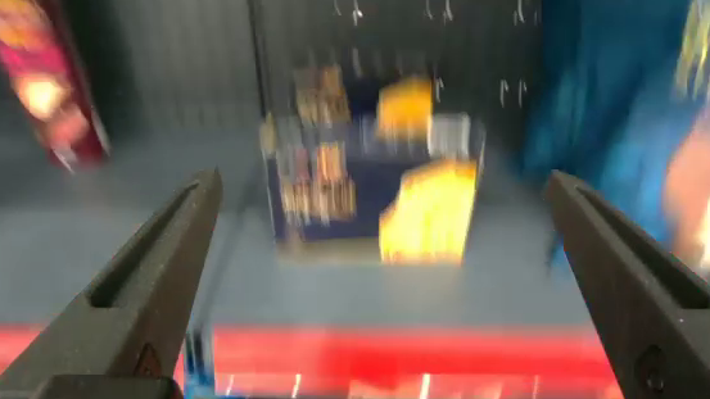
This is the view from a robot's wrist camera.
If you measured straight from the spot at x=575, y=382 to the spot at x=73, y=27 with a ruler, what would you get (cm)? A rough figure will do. Straight line: 61 cm.
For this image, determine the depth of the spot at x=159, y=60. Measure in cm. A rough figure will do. About 50 cm.
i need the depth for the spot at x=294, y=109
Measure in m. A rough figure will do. Somewhere near 0.52 m.
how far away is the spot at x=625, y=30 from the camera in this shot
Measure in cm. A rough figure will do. About 32 cm from the camera.
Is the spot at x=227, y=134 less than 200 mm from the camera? No.
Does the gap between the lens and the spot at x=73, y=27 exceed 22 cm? Yes.
